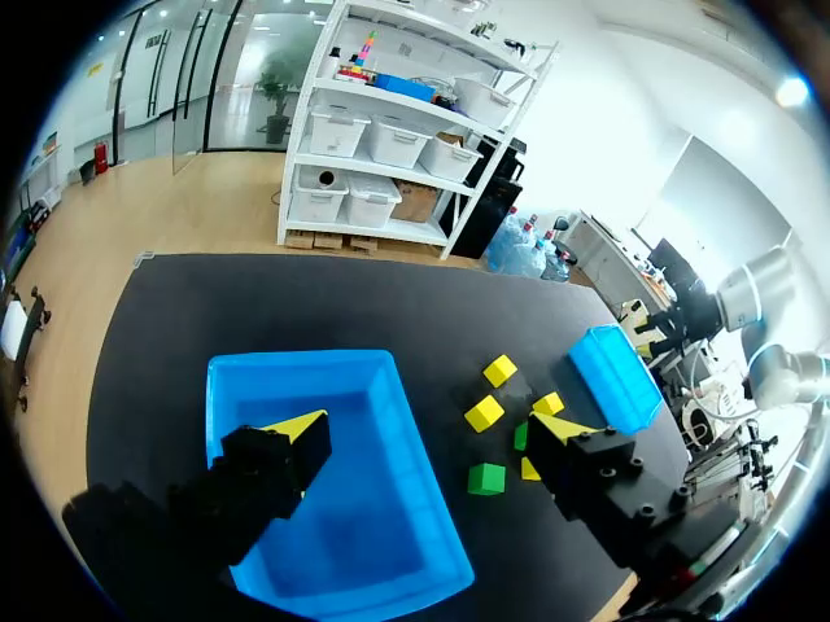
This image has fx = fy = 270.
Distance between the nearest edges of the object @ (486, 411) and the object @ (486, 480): 50mm
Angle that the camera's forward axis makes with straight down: 48 degrees
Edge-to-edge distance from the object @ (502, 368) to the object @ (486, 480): 125mm
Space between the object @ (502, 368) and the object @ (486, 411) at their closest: 48mm
